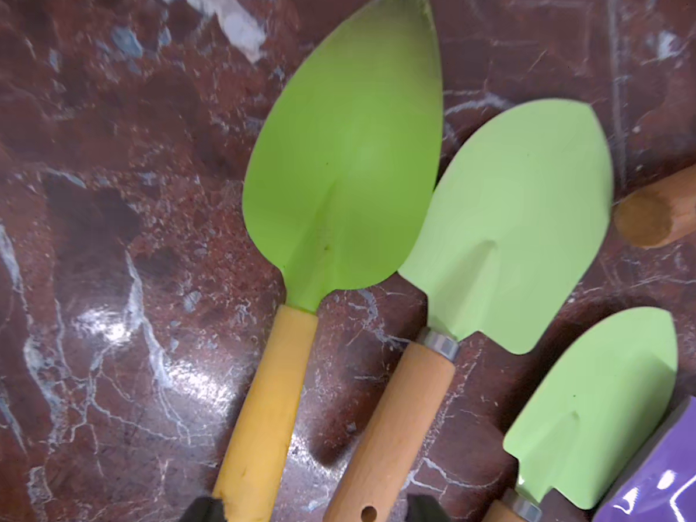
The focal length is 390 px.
<question>Say the robot moves its gripper 140 millimeters forward in the direction it's pointing. Would the fingertips end up short of where they'd be level with the yellow-handled green shovel at <337, 175>?</question>
<answer>no</answer>
<question>In the picture, do the jaws of the gripper sit to the left or to the right of the wooden-handled green shovel at <513, 225>?</question>
<answer>left</answer>
<question>Quick one: in the image, is the yellow-handled green shovel at <337, 175> right of the wooden-handled green shovel at <513, 225> or left of it?</question>
<answer>left</answer>
